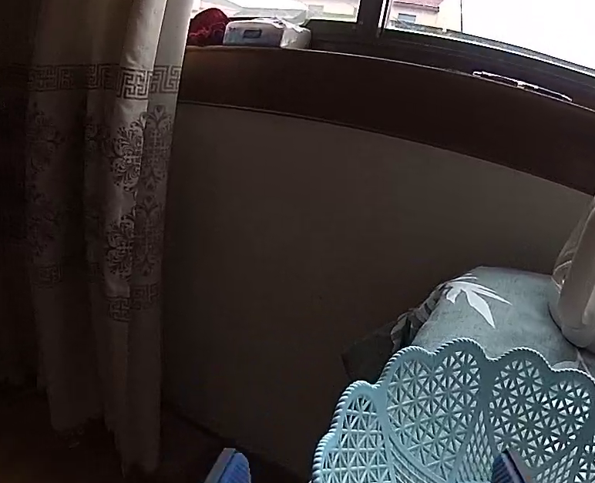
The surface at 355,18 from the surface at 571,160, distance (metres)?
It comes to 0.450 m.
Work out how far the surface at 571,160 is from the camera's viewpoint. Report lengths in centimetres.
The surface at 571,160 sits about 55.8 cm away.
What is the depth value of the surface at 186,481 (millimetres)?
It's roughly 985 mm from the lens.
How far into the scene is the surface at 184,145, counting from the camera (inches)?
I'd say 34.8 in.
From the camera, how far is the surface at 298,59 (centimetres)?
Maybe 73.2 cm.
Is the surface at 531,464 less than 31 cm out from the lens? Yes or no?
Yes.
